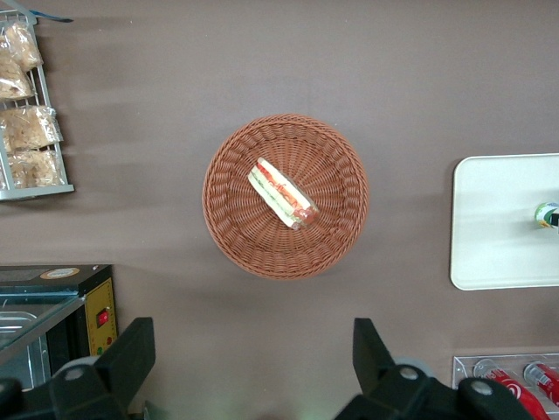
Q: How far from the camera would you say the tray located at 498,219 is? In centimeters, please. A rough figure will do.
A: About 65 centimeters
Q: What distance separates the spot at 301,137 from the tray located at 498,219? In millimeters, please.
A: About 410 millimeters
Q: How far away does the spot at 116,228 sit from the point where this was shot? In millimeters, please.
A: About 637 millimeters
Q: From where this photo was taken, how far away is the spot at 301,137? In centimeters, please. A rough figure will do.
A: About 59 centimeters
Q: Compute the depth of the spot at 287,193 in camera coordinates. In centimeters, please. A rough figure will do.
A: About 55 centimeters
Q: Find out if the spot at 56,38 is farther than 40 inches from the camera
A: No
